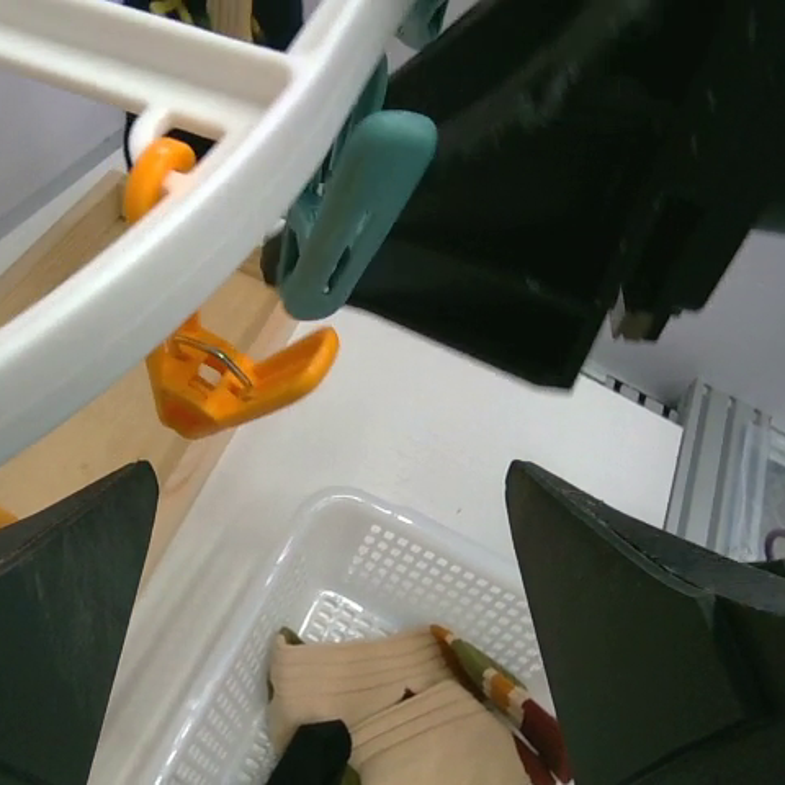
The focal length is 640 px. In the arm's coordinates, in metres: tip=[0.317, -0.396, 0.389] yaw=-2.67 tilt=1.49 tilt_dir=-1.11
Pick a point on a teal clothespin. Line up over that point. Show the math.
Teal clothespin: pixel (340, 219)
Spot straight below the gripper: (228, 721)
Error right in the picture ~ -0.002 m
Error up in the picture ~ 0.034 m
Picture right, in the arm's axes = (cos(yaw), sin(yaw)) = (cos(-2.67), sin(-2.67)) = (-0.891, -0.454)
Picture up, in the arm's axes = (-sin(yaw), cos(yaw)) = (0.454, -0.891)
Move = error right * picture right + error up * picture up = -0.002 * (-0.891, -0.454) + 0.034 * (0.454, -0.891) = (0.017, -0.029) m
New position = tip + move = (0.317, -0.396) + (0.017, -0.029) = (0.334, -0.425) m
Length of the move = sqrt(0.017**2 + (-0.029)**2) = 0.034 m
Lined up before the move (within 0.02 m)? 0.034 >= 0.02, so no
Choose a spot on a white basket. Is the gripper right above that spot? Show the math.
White basket: pixel (367, 568)
Spot straight below the gripper: (228, 721)
Error right in the picture ~ 0.096 m
Error up in the picture ~ 0.109 m
Picture right, in the arm's axes = (cos(yaw), sin(yaw)) = (cos(-2.67), sin(-2.67)) = (-0.891, -0.454)
Picture up, in the arm's axes = (-sin(yaw), cos(yaw)) = (0.454, -0.891)
Move = error right * picture right + error up * picture up = 0.096 * (-0.891, -0.454) + 0.109 * (0.454, -0.891) = (-0.036, -0.141) m
New position = tip + move = (0.317, -0.396) + (-0.036, -0.141) = (0.281, -0.537) m
Length of the move = sqrt((-0.036)**2 + (-0.141)**2) = 0.146 m
Lined up (within 0.02 m)? 0.146 >= 0.02, so no
